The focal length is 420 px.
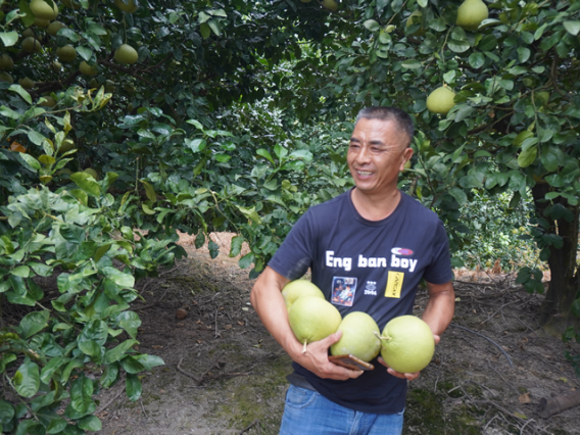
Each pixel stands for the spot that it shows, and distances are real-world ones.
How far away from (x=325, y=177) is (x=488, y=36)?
100 centimetres

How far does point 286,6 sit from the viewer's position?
3500 mm

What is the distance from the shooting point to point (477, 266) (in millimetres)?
6500

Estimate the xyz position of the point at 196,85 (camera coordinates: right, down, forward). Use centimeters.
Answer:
(-72, -102, 328)

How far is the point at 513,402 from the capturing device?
110 inches

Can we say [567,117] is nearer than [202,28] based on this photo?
Yes

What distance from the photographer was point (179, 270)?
5.04 meters

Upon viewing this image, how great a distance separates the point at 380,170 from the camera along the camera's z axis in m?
1.46

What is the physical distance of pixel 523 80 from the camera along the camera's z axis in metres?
1.98

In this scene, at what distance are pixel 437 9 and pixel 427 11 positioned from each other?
7 cm

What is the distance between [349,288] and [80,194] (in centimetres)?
106

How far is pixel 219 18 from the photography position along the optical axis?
2791 mm

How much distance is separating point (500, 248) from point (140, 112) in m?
7.00

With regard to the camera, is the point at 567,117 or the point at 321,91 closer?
the point at 567,117

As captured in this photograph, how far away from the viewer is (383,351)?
1350 millimetres

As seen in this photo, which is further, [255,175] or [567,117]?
[255,175]

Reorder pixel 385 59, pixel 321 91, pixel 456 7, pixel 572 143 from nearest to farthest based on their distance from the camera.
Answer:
pixel 572 143
pixel 456 7
pixel 385 59
pixel 321 91

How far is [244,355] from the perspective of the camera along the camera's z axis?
3385mm

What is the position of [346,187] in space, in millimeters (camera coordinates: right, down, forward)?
(291, -155, 2172)

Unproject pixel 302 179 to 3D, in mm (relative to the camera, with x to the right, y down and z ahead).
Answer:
(89, -268, 2967)

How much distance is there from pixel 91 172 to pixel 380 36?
6.91ft

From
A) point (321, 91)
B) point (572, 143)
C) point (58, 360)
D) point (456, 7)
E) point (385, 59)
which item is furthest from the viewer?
point (321, 91)

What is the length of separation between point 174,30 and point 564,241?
3.46 metres
